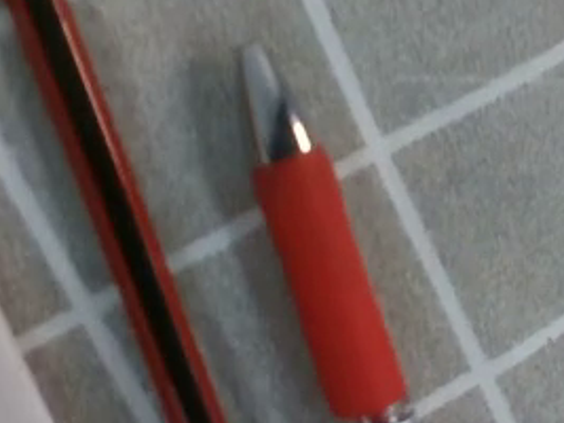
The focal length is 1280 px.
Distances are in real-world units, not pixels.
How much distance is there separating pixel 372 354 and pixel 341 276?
0.012m

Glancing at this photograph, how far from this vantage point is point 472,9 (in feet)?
0.621

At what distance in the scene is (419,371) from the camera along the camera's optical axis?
0.191m

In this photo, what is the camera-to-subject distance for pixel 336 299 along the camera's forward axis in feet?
0.575

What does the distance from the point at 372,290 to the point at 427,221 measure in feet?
0.056

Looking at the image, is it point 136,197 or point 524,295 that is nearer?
point 136,197

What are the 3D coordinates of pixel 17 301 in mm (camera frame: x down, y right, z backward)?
(12, -35, -174)

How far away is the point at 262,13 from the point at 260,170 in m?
0.023

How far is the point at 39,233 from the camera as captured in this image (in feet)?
0.574

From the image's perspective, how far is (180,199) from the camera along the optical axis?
179 mm

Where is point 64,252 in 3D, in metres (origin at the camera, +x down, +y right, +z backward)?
(0.006, -0.029, -0.176)

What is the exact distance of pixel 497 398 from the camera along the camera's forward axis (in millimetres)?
194

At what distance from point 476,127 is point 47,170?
2.46 inches

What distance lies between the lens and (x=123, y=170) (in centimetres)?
17.2

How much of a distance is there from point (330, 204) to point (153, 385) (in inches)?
1.40

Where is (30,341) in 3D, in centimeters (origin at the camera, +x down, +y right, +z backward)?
(1.8, -3.4, -17.5)

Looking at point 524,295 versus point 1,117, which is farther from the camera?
point 524,295

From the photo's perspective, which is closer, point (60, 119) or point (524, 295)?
point (60, 119)

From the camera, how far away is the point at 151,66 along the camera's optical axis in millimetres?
177

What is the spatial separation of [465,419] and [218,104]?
61 mm

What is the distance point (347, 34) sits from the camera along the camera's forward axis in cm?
18.4
